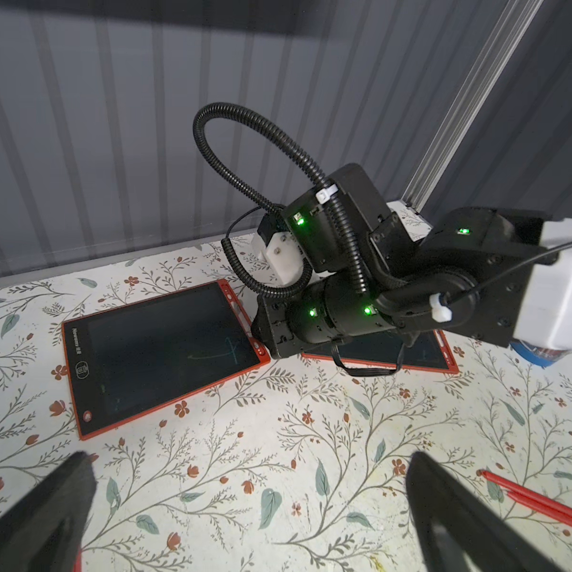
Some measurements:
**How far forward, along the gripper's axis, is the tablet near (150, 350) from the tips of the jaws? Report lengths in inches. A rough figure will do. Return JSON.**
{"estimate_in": 10}

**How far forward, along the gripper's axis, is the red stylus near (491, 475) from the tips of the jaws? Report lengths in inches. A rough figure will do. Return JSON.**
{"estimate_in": 6}

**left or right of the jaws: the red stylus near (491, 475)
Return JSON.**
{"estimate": "right"}

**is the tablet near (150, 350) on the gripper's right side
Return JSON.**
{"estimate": false}

